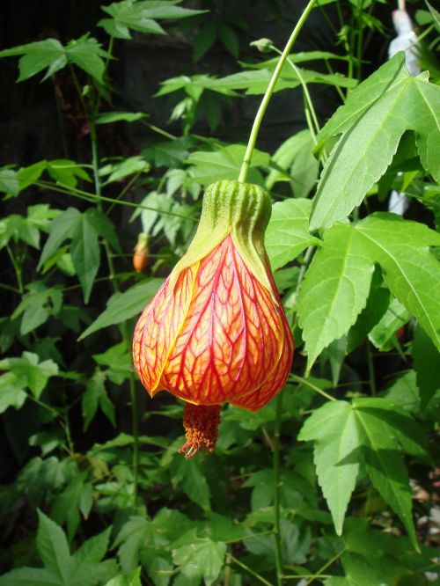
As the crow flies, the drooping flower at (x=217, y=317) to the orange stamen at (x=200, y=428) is 2.9 centimeters.
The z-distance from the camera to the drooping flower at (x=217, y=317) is 21.3 centimeters.
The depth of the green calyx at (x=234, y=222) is 23.2 centimeters.
